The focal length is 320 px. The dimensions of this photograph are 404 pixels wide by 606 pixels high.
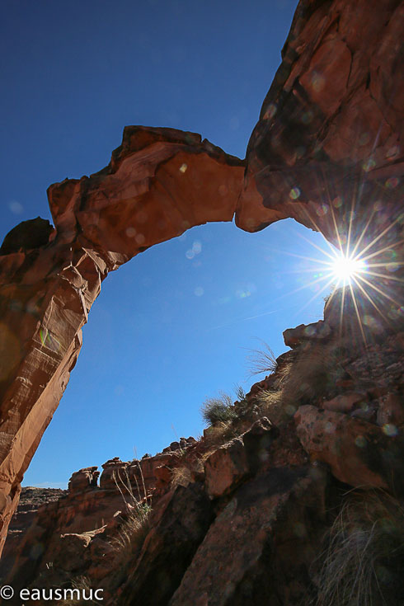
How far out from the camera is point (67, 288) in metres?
7.07

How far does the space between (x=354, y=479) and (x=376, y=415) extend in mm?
602

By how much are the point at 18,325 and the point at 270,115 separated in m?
7.08

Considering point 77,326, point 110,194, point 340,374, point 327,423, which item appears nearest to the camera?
point 327,423

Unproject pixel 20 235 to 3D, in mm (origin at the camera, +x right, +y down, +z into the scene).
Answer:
(-4988, -1855, 8719)

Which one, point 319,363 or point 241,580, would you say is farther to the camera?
point 319,363

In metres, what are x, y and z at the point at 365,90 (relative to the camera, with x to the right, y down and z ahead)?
(2.84, -3.69, 5.51)

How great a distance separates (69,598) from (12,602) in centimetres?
657

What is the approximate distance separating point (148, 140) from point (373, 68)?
19.4 feet

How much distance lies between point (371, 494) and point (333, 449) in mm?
415

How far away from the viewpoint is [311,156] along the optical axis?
6375 mm

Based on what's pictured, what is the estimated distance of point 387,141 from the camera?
16.5 ft

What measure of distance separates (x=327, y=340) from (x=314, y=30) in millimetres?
6088

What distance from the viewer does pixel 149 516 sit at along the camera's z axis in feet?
15.2

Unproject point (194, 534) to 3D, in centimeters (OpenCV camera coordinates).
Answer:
(-7, 240, 329)

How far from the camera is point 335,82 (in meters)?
5.94

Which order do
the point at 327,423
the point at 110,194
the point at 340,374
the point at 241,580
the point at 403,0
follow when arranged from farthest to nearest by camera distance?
the point at 110,194, the point at 403,0, the point at 340,374, the point at 327,423, the point at 241,580

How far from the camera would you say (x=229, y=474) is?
3441 mm

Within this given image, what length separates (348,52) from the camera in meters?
5.70

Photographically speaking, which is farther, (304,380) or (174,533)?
(304,380)

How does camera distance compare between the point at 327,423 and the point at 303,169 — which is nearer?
the point at 327,423

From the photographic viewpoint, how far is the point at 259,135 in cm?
744

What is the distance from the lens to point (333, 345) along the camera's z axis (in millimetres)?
4906
